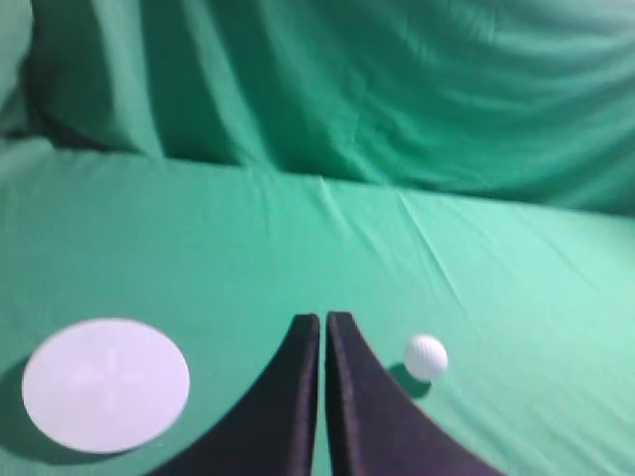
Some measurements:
Input: Measure how much further back the spot at pixel <209, 16> is relative to the spot at pixel <412, 353>. (Unit: millimeters) A rough figure will do. Tell me briefly.
Output: by 222 millimetres
Input: Measure how much further back the spot at pixel <329, 26> is relative to the spot at pixel <417, 315>. (Unit: millimeters) A rough figure will do. Tell me briefly.
Output: by 146 millimetres
Input: Measure how much further back the spot at pixel <160, 187> is relative to the plate seen at <105, 384>. (Unit: millimeters) A rough figure will do. Tell me briefly.
Output: by 272 millimetres
Input: Measure how much further back the spot at pixel <122, 193> is relative to the spot at pixel <558, 370>. (Unit: millimeters) A rough figure will do. Tell me briefly.
Output: by 102 millimetres
